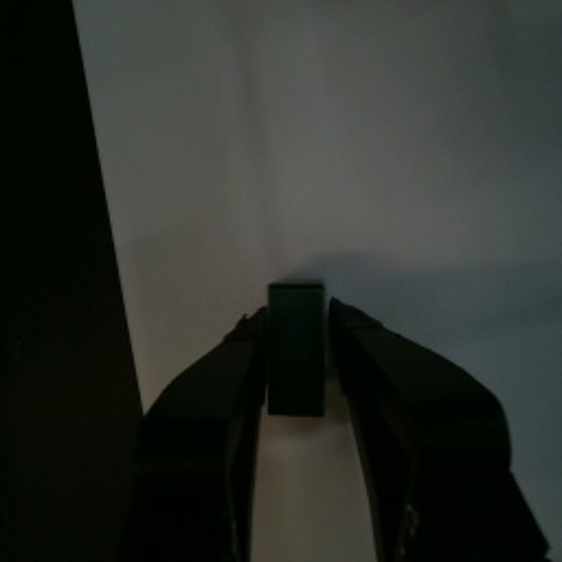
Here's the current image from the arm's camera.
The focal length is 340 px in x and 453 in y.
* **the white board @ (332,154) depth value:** 154 millimeters
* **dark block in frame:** yes
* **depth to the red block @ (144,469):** not in view
